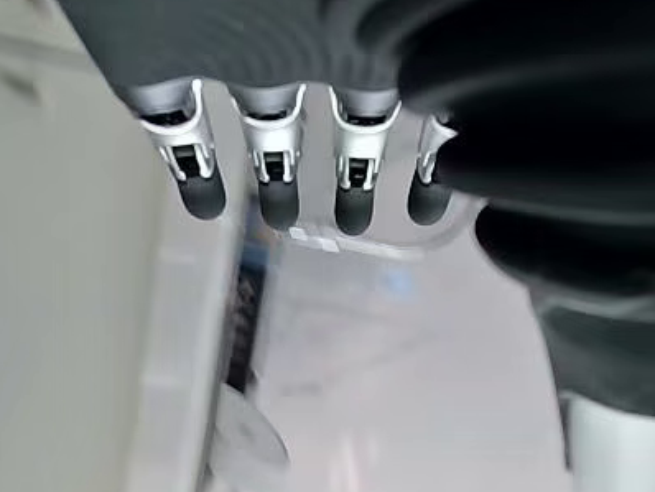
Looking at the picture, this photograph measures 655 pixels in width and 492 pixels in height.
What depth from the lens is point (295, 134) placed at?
5.87 inches

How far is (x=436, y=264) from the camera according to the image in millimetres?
930

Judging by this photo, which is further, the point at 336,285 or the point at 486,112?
the point at 336,285

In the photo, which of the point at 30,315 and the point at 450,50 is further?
the point at 30,315

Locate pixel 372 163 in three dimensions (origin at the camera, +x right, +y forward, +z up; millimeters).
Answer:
(13, 154, 24)

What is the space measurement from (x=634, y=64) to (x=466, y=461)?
3.341ft

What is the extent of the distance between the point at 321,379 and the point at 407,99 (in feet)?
2.98

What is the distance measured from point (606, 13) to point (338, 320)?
0.90 metres

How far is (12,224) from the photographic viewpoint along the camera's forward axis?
41.8cm

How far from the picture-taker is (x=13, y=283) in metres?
0.42

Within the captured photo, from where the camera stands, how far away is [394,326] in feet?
3.06

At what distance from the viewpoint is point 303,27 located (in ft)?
0.25

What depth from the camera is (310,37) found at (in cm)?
7.8

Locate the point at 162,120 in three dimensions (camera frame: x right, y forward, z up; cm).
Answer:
(-3.9, 12.9, 2.9)

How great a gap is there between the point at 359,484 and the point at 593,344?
98.7cm

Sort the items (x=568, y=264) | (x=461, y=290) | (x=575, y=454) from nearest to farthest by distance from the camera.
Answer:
1. (x=568, y=264)
2. (x=575, y=454)
3. (x=461, y=290)

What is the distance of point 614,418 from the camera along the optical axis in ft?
0.24

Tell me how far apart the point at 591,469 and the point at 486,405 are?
3.061 ft

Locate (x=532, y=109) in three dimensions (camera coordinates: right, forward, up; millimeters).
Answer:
(23, 60, 15)

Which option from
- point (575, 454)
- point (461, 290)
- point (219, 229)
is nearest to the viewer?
point (575, 454)

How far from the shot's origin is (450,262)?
0.93 meters

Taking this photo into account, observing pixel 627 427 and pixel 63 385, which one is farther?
pixel 63 385

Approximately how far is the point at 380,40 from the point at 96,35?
0.04 m
